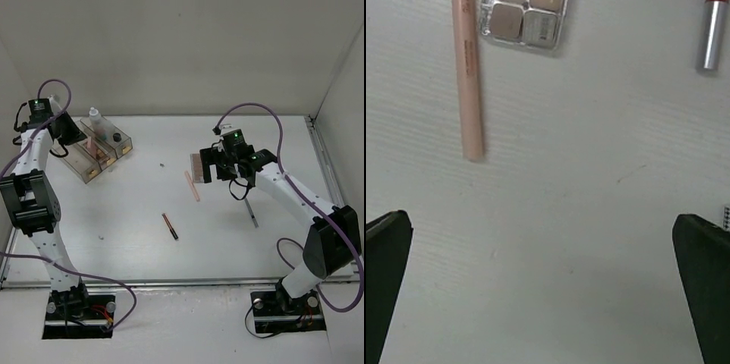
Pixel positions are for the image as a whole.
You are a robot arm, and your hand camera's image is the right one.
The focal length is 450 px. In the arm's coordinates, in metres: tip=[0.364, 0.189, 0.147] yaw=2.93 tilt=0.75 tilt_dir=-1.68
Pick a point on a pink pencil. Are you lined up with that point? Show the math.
Pink pencil: pixel (467, 54)
Spot straight below the gripper: (562, 167)
Offset right in the image ≈ -0.058 m
Offset up in the image ≈ 0.071 m
Image right, in the arm's axes = (cos(yaw), sin(yaw)) = (cos(2.93), sin(2.93)) = (-0.978, 0.210)
Image up, in the arm's axes = (-sin(yaw), cos(yaw)) = (-0.210, -0.978)
Move = offset right × image right + offset up × image up = -0.058 × (-0.978, 0.210) + 0.071 × (-0.210, -0.978) = (0.042, -0.082) m
Goal = tip + move = (0.364, 0.189) + (0.042, -0.082) = (0.406, 0.107) m
Distance to move = √(0.042² + (-0.082)²) = 0.092 m
Lined up (within 0.02 m)? 0.092 ≥ 0.02, so no
